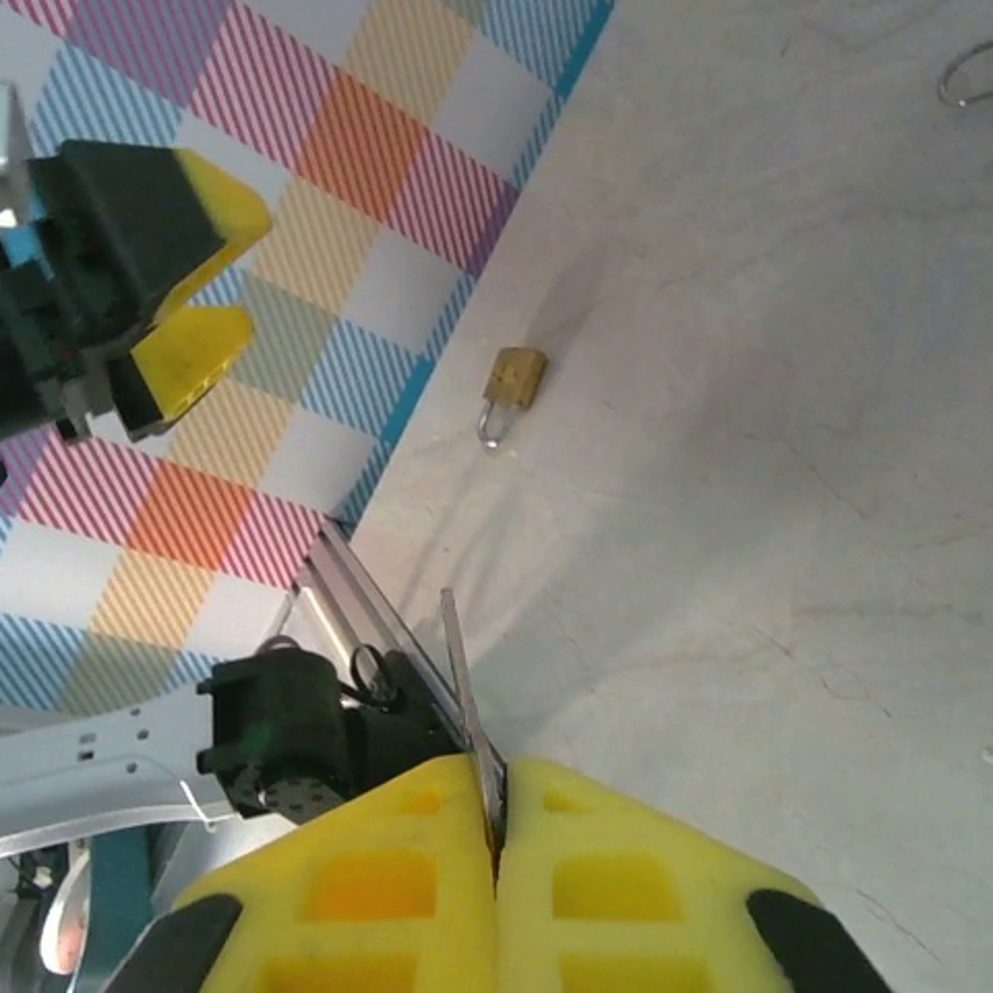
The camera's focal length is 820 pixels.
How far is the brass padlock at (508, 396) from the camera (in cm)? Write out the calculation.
Real size ≈ 7.7 cm
Edges: (488, 449), (527, 349)
Size in the image = √((527 − 488)² + (449 − 349)²) = 107 px
Depth = focal length × real size ÷ size in the image = 820 × 7.7 ÷ 107 = 59.0 cm
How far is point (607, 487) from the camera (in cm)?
47.9
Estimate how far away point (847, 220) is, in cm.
40.0
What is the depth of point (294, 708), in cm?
44.1
